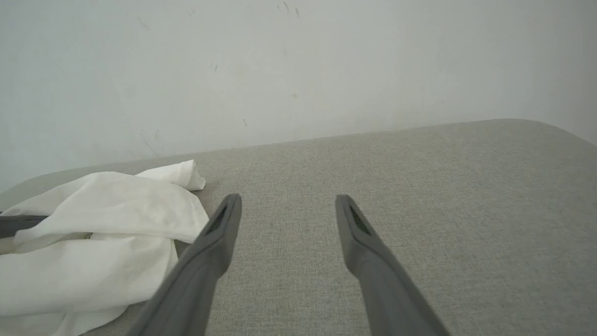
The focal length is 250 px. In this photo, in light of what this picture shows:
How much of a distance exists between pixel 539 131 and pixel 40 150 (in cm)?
112.0

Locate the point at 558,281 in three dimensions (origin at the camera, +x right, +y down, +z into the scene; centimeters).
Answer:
(19.2, 8.4, 17.9)

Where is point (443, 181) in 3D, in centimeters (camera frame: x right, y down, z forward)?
(16.9, 1.6, 29.3)

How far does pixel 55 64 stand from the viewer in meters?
0.510

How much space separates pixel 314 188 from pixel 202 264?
0.237 m

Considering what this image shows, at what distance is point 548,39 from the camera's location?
18.98 inches

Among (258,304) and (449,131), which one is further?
(449,131)

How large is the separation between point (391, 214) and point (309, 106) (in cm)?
37.0

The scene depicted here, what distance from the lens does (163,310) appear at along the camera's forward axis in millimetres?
57

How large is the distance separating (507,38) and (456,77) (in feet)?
0.356

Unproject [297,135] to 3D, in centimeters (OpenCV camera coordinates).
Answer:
(-0.3, -7.9, 60.6)

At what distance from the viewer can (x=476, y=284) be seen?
186mm

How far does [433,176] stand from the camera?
0.302 metres

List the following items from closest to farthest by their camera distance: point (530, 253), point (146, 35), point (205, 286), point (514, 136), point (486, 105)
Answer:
point (205, 286)
point (530, 253)
point (514, 136)
point (146, 35)
point (486, 105)

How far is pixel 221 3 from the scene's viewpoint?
450mm

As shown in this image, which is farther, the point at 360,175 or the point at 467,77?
the point at 467,77

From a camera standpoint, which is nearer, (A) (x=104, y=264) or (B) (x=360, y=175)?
(A) (x=104, y=264)

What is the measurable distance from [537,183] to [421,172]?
118mm

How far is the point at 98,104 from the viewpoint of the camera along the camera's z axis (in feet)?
1.849

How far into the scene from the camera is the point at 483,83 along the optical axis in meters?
0.535

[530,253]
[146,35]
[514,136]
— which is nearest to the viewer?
[530,253]

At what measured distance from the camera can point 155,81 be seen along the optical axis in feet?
1.750

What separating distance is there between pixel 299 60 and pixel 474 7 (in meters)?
0.336
